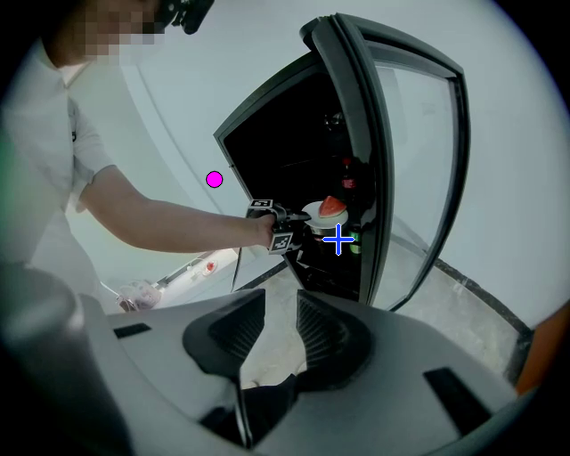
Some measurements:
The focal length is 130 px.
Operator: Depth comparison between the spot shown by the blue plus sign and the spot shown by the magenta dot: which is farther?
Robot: The spot shown by the magenta dot.
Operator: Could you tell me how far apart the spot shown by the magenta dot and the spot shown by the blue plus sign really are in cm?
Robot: About 72.9 cm.
